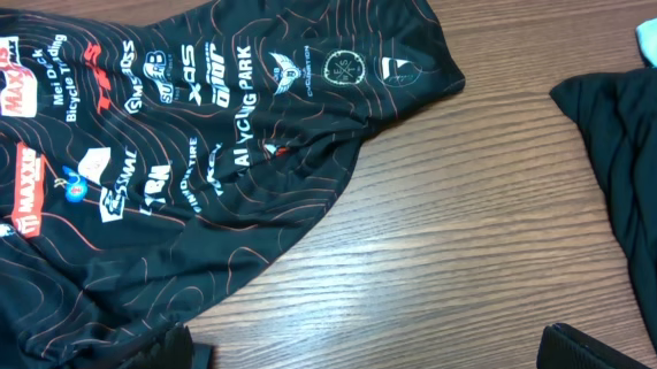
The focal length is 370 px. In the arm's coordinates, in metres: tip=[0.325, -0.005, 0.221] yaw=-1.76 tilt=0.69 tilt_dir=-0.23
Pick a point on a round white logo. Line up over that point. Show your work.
Round white logo: at (343, 70)
Spot straight below the gripper: (357, 317)
Error right in the image ≈ -0.016 m
Error up in the image ≈ 0.230 m
Image right, in the arm's axes = (cos(yaw), sin(yaw)) = (cos(-1.76), sin(-1.76)) = (-0.188, -0.982)
Image up, in the arm's axes = (-sin(yaw), cos(yaw)) = (0.982, -0.188)
Move = error right * image right + error up * image up = -0.016 * (-0.188, -0.982) + 0.230 * (0.982, -0.188) = (0.229, -0.028) m
New position = tip + move = (0.325, -0.005) + (0.229, -0.028) = (0.554, -0.033) m
Distance to move = sqrt(0.229^2 + (-0.028)^2) = 0.231 m
Lined up before moving (within 0.02 m)? 0.231 >= 0.02, so no
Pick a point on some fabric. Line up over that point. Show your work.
Fabric: at (188, 122)
Spot straight below the gripper: (357, 317)
Error right in the image ≈ -0.161 m
Error up in the image ≈ 0.176 m
Image right, in the arm's axes = (cos(yaw), sin(yaw)) = (cos(-1.76), sin(-1.76)) = (-0.188, -0.982)
Image up, in the arm's axes = (-sin(yaw), cos(yaw)) = (0.982, -0.188)
Move = error right * image right + error up * image up = -0.161 * (-0.188, -0.982) + 0.176 * (0.982, -0.188) = (0.203, 0.125) m
New position = tip + move = (0.325, -0.005) + (0.203, 0.125) = (0.528, 0.120) m
Distance to move = sqrt(0.203^2 + 0.125^2) = 0.238 m
Lined up before moving (within 0.02 m)? 0.238 >= 0.02, so no
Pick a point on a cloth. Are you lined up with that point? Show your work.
Cloth: at (652, 116)
Spot straight below the gripper: (357, 317)
Error right in the image ≈ 0.259 m
Error up in the image ≈ 0.171 m
Image right, in the arm's axes = (cos(yaw), sin(yaw)) = (cos(-1.76), sin(-1.76)) = (-0.188, -0.982)
Image up, in the arm's axes = (-sin(yaw), cos(yaw)) = (0.982, -0.188)
Move = error right * image right + error up * image up = 0.259 * (-0.188, -0.982) + 0.171 * (0.982, -0.188) = (0.119, -0.286) m
New position = tip + move = (0.325, -0.005) + (0.119, -0.286) = (0.444, -0.291) m
Distance to move = sqrt(0.119^2 + (-0.286)^2) = 0.310 m
Lined up (within 0.02 m)? 0.310 >= 0.02, so no
